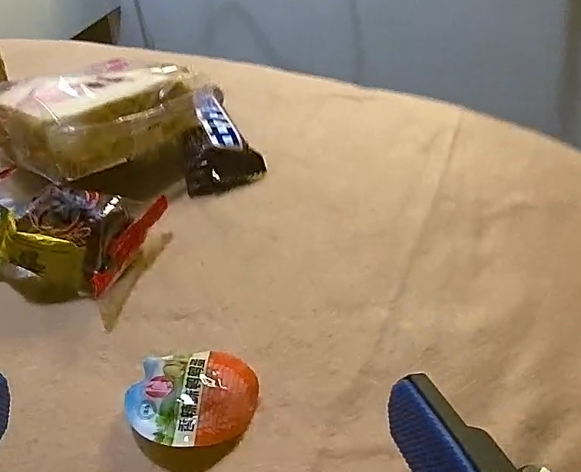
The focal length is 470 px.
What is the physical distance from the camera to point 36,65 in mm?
330

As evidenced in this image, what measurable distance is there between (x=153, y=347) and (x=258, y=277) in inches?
2.13

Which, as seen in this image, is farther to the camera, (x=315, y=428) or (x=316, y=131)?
(x=316, y=131)

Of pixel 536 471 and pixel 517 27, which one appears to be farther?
pixel 517 27

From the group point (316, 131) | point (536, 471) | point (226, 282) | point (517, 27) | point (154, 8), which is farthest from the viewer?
point (154, 8)

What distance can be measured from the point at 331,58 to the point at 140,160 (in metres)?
0.556

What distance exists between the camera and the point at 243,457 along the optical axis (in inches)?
5.84

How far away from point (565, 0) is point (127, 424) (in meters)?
0.721

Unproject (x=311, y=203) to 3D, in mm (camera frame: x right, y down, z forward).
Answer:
(11, -16, 236)

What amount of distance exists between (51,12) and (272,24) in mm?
352

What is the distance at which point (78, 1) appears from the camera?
645 mm

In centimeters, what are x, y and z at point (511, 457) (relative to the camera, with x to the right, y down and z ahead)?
(8.7, 8.1, 15.0)

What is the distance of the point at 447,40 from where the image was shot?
64.5 centimetres

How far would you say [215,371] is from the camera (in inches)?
6.22

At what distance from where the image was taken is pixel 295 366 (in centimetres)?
17.5

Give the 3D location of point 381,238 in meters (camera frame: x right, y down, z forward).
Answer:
(0.043, 0.001, 0.223)

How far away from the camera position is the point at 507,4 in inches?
22.60

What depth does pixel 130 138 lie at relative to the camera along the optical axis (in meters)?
0.207

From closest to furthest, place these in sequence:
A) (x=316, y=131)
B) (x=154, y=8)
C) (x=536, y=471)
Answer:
(x=536, y=471) → (x=316, y=131) → (x=154, y=8)

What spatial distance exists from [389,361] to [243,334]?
0.059m

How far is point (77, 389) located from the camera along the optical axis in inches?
6.27

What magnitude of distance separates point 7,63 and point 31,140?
21.7 centimetres
